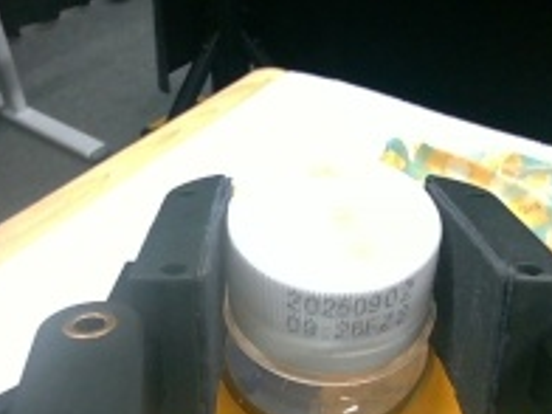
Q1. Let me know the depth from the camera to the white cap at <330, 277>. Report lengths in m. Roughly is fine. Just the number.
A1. 0.09

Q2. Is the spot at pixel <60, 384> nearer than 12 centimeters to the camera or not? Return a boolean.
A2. True

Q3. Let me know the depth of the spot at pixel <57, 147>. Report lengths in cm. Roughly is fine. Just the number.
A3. 176

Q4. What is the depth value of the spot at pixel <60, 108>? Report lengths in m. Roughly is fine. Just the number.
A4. 1.93

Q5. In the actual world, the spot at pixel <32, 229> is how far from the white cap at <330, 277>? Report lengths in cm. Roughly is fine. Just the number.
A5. 43

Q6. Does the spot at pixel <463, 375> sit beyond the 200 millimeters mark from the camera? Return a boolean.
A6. False

